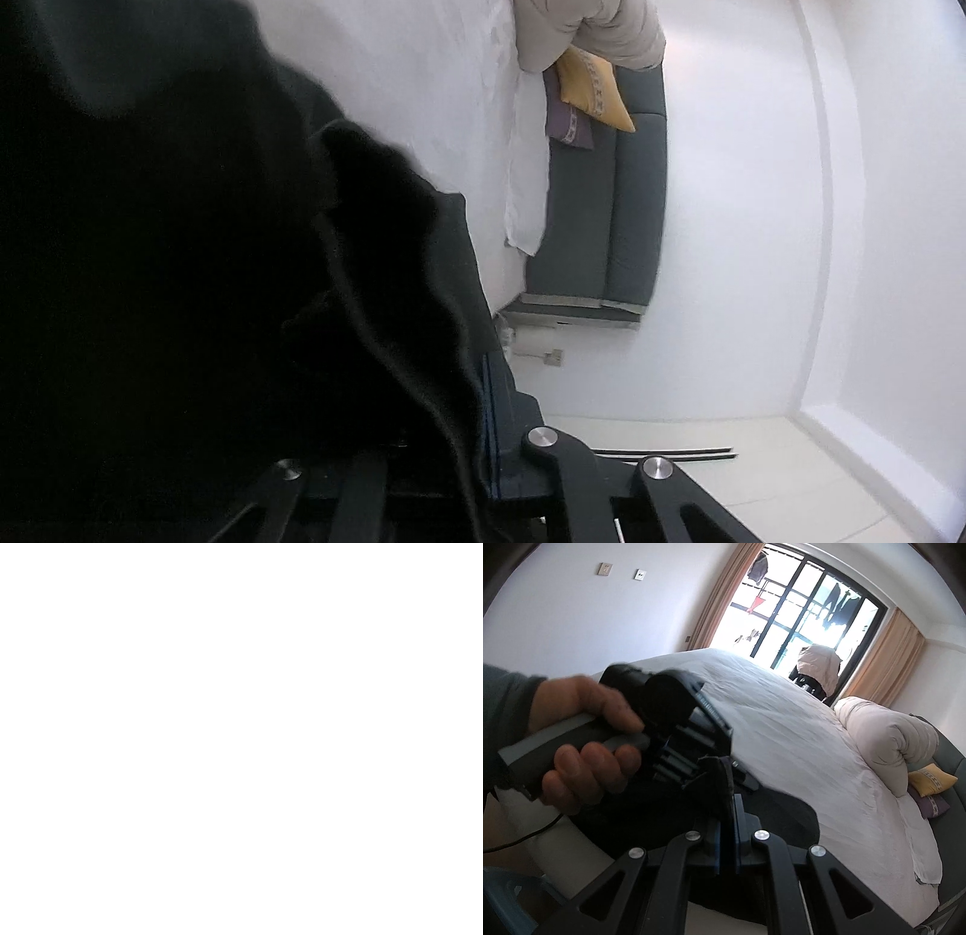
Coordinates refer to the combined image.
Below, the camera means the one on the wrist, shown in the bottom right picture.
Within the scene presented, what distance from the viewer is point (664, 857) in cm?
6.8

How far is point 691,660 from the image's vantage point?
773 mm

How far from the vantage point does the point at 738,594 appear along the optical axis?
2.324m

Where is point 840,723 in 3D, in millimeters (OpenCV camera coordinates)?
(962, -237, 1335)

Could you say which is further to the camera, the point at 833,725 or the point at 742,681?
the point at 833,725

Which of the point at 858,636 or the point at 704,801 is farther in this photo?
the point at 858,636

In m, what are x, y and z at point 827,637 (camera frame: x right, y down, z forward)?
(1.674, -1.863, 2.304)

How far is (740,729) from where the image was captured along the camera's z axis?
50.9cm

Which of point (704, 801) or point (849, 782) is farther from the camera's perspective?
point (849, 782)

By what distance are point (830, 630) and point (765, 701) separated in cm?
276.4

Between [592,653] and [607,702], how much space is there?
171.7cm

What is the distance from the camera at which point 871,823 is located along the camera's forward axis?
0.480 meters

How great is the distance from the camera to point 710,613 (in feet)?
7.342

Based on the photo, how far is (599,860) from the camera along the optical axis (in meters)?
0.157

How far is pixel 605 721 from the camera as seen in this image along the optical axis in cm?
11.5

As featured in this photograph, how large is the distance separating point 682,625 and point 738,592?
1.253 meters

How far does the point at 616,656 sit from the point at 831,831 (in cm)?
209.2

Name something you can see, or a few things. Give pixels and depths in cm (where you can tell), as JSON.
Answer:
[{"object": "bed", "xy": [784, 736], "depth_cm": 60.8}, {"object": "rolled beige duvet", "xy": [887, 736]}, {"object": "yellow cushion", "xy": [933, 781]}, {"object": "pants", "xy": [772, 814]}, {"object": "large window", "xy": [802, 618]}]
